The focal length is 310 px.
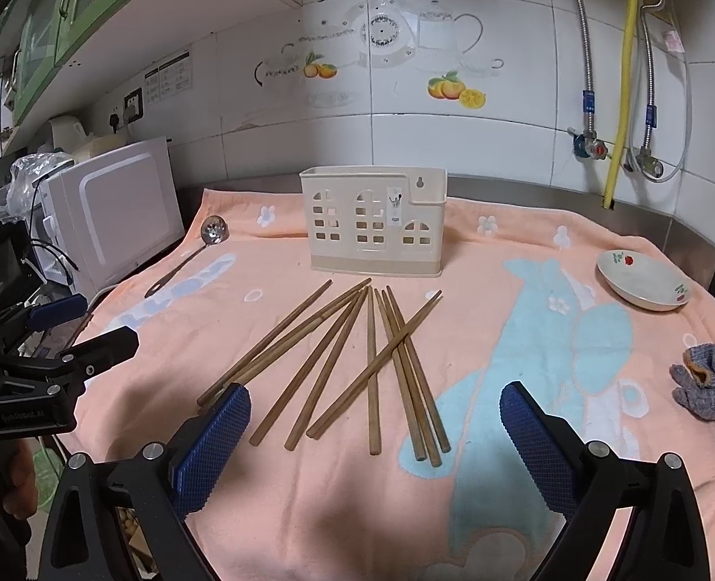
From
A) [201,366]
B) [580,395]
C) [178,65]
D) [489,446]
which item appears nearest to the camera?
[489,446]

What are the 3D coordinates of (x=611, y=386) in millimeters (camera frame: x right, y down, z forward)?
(250, 94, 221)

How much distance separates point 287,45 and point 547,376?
0.66 m

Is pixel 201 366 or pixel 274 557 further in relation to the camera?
pixel 201 366

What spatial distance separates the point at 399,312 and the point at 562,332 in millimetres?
197

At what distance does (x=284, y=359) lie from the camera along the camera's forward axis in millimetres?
300

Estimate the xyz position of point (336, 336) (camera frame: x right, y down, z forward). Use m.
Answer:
(-0.022, 0.049, 0.325)

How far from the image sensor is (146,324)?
36.0cm

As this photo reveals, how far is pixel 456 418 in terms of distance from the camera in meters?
0.23

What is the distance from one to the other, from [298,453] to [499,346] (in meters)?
0.22

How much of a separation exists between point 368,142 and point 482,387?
0.45 m

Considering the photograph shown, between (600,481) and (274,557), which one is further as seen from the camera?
(274,557)

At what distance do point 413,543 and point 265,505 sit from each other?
0.332 feet

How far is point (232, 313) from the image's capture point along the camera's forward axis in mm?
372

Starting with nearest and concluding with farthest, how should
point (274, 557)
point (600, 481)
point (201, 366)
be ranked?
1. point (600, 481)
2. point (274, 557)
3. point (201, 366)

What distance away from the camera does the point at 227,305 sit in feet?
1.27

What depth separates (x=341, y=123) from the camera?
510 mm

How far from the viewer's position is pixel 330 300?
15.26 inches

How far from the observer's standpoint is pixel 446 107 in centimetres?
45.1

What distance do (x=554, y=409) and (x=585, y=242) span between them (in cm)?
38.6

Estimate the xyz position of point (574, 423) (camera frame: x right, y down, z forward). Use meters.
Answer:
(0.182, 0.112, 0.198)

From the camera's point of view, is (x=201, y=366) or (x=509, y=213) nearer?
(x=201, y=366)

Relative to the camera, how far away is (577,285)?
38.5cm
